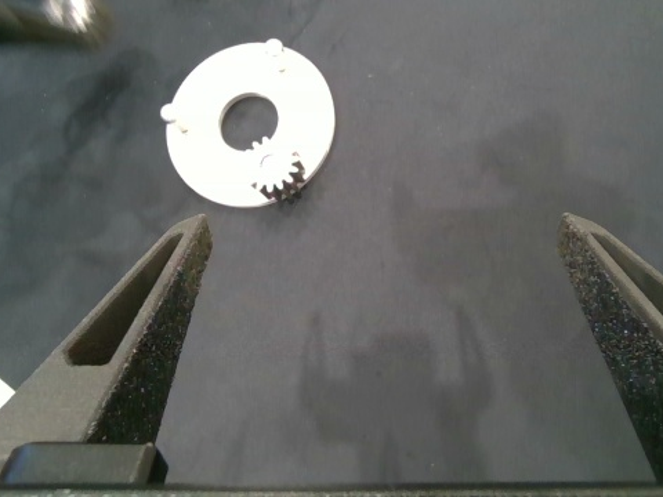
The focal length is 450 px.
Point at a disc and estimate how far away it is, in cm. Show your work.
Location: (308, 118)
Opposite edges: (189, 187), (312, 64)
Size in the image = sqrt((312 - 189)**2 + (187 - 64)**2) = 174 px
Actual size ~ 13.8 cm
Distance from the camera = focal length * actual size / size in the image = 450 * 13.8 / 174 = 35.7 cm
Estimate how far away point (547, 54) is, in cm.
34.1
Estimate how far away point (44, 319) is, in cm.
36.1
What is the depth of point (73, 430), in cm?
6.7
